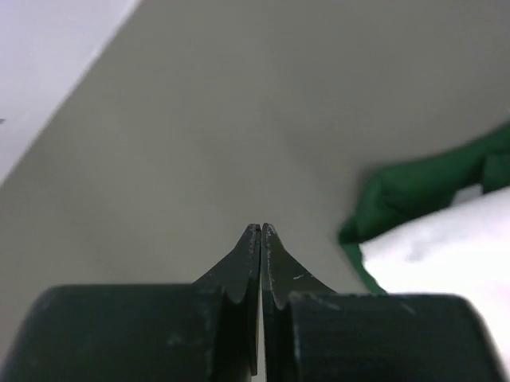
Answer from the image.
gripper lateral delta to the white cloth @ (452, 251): 0.109 metres to the right
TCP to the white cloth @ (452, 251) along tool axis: 0.006 metres
